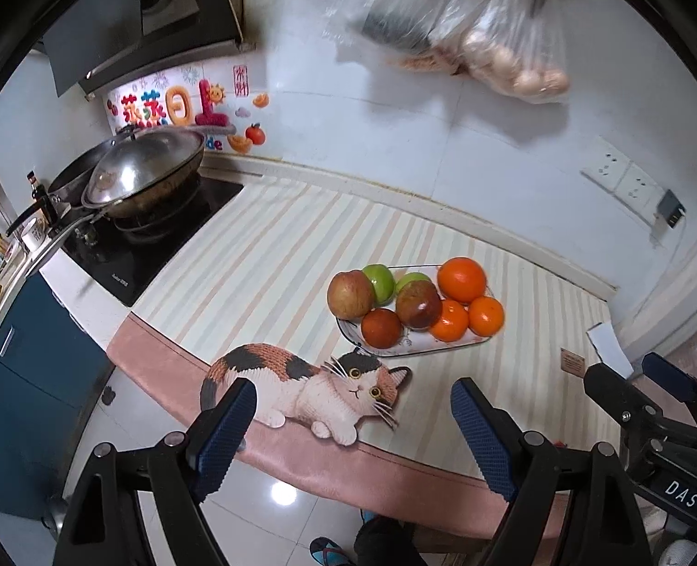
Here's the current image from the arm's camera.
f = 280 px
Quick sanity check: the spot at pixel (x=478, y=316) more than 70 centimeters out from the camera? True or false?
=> false
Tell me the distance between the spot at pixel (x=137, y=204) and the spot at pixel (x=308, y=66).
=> around 43.2 centimeters
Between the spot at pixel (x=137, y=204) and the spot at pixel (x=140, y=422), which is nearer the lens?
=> the spot at pixel (x=137, y=204)
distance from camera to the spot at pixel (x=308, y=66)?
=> around 44.2 centimeters
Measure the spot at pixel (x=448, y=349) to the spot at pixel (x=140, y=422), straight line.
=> around 134.6 centimeters
